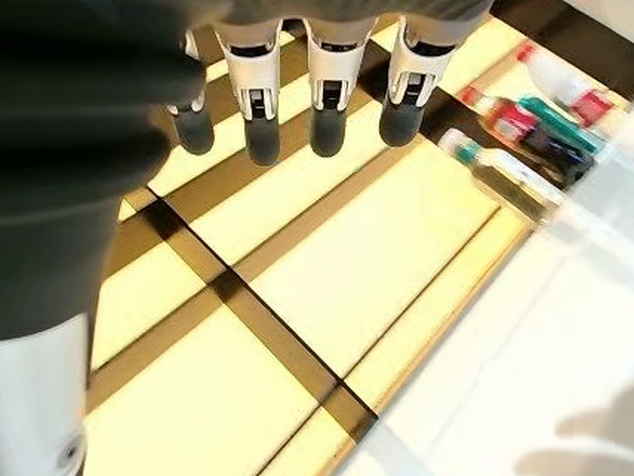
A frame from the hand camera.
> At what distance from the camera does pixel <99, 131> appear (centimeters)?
approx. 6 cm
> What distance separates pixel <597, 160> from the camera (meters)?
approx. 0.74 m
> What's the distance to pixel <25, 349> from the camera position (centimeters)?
approx. 6 cm
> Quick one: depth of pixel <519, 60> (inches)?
approx. 34 in
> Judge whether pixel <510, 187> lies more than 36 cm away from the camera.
yes
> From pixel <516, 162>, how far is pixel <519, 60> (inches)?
approx. 10 in
